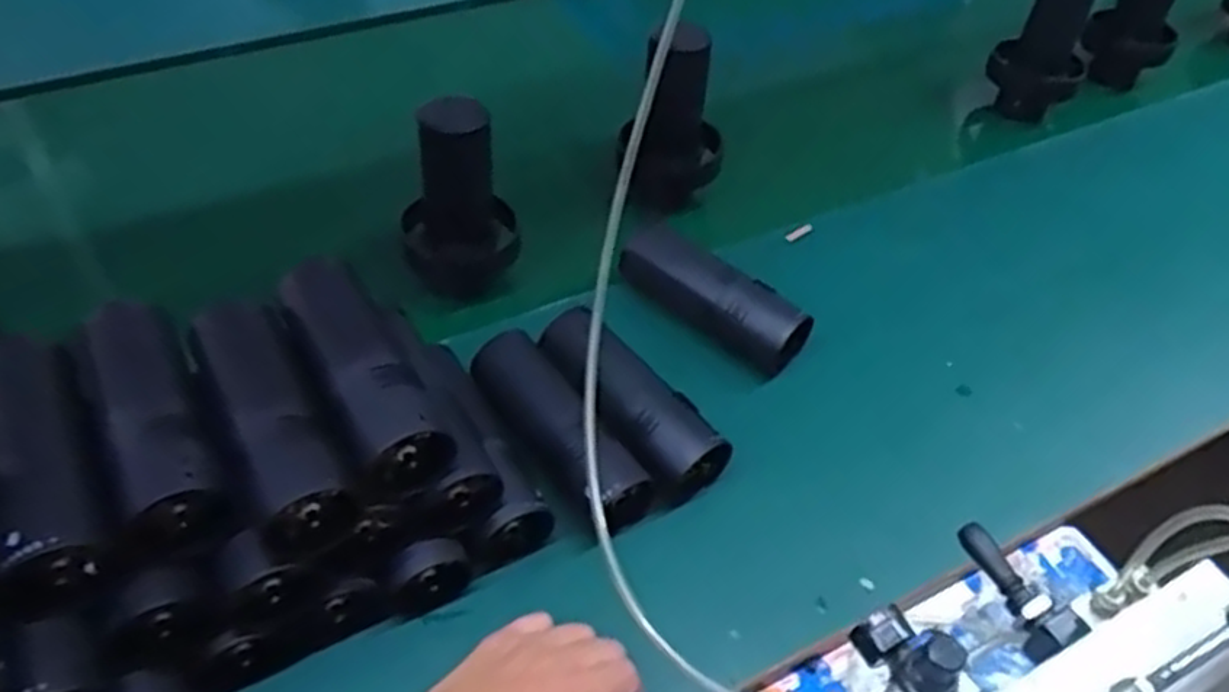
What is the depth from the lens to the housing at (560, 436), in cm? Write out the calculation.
Edge pixels: (485, 344), (637, 521)
Physical size parallel to the image plane ≈ 16.5 cm
Size in the image = √((637 − 485)² + (521 − 344)²) = 233 px
Focal length ≈ 930 px
Distance = focal length × physical size ÷ size in the image = 930 × 16.5 ÷ 233 = 65.9 cm
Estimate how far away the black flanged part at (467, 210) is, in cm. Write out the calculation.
Edge pixels: (426, 103), (475, 296)
Physical size parallel to the image plane ≈ 15.7 cm
Size in the image = √((475 − 426)² + (296 − 103)²) = 199 px
Distance = focal length × physical size ÷ size in the image = 930 × 15.7 ÷ 199 = 73.4 cm
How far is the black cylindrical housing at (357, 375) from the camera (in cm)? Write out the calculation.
Edge pixels: (307, 260), (423, 484)
Physical size parallel to the image plane ≈ 15.1 cm
Size in the image = √((423 − 307)² + (484 − 260)²) = 252 px
Distance = focal length × physical size ÷ size in the image = 930 × 15.1 ÷ 252 = 55.7 cm
